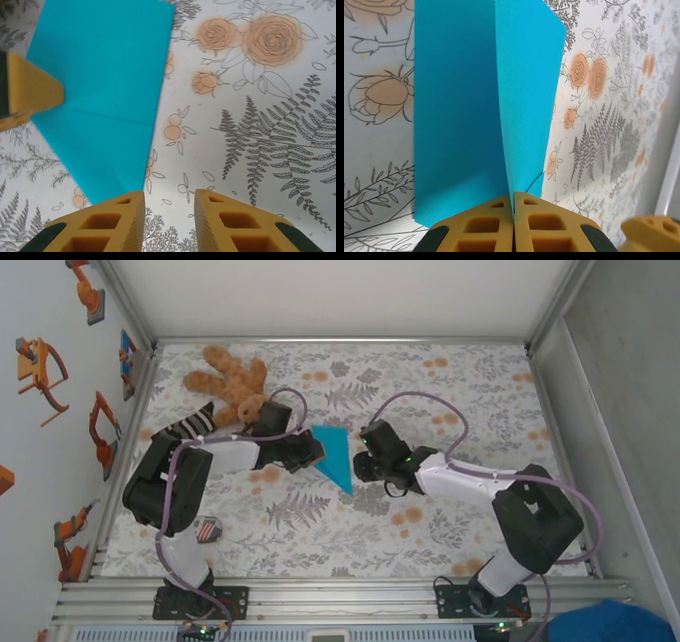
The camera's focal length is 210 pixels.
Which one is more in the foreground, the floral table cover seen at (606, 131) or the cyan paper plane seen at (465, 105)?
The cyan paper plane is the nearer one.

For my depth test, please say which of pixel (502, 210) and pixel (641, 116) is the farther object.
I think pixel (641, 116).

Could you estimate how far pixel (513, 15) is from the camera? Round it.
Close to 10 cm.

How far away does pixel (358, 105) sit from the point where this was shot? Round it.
Close to 7 cm.

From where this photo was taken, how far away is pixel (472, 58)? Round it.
9 cm.

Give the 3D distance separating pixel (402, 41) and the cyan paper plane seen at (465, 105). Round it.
It comes to 3 cm.

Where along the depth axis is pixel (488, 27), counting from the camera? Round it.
9 cm or so.

